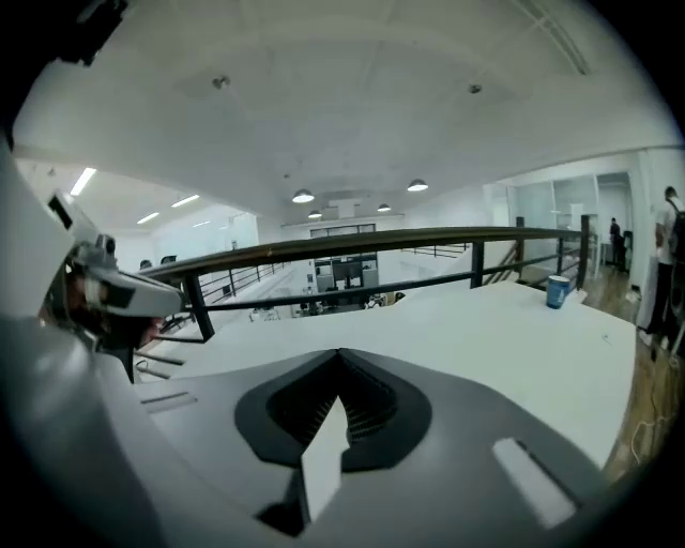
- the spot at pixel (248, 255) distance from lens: 23 in.
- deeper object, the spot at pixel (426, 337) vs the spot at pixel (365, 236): The spot at pixel (365, 236).
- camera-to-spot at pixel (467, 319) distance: 15 in.
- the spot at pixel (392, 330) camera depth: 16 in.
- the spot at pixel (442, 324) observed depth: 16 in.
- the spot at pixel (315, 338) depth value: 16 in.
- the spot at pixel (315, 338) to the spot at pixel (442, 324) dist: 14 in.
